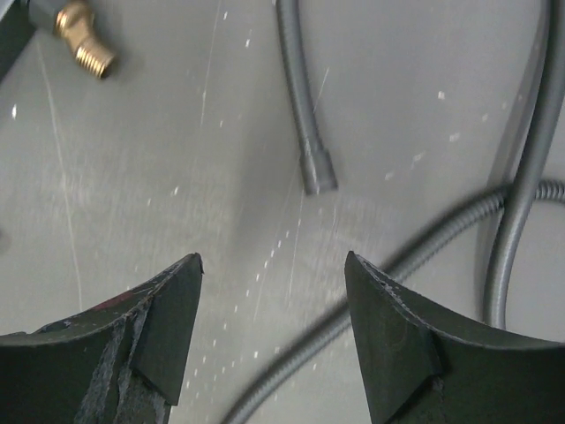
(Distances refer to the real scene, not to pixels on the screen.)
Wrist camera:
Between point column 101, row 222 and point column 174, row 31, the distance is 132mm.
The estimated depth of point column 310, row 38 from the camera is 218mm.
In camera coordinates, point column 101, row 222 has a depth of 231mm.
